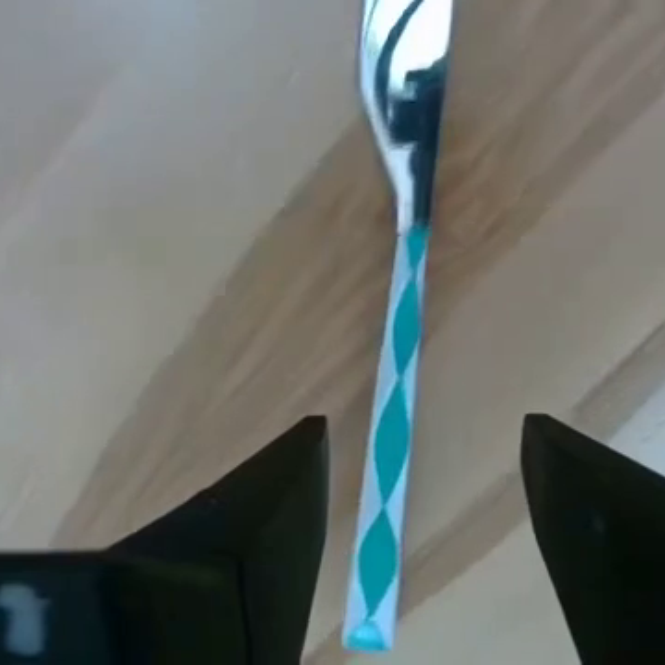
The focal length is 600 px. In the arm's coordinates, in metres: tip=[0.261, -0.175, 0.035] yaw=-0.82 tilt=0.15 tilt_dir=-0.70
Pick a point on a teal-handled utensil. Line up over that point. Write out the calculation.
Teal-handled utensil: at (412, 76)
Going straight down, the gripper lands at: (389, 352)
Error right in the image ~ 0.004 m
Error up in the image ~ 0.066 m
Image right, in the arm's axes = (cos(yaw), sin(yaw)) = (cos(-0.82), sin(-0.82)) = (0.682, -0.731)
Image up, in the arm's axes = (-sin(yaw), cos(yaw)) = (0.731, 0.682)
Move = error right * image right + error up * image up = 0.004 * (0.682, -0.731) + 0.066 * (0.731, 0.682) = (0.051, 0.042) m
New position = tip + move = (0.261, -0.175) + (0.051, 0.042) = (0.312, -0.133) m
Distance to move = sqrt(0.051**2 + 0.042**2) = 0.066 m
Lined up already (within 0.02 m)? 0.066 >= 0.02, so no
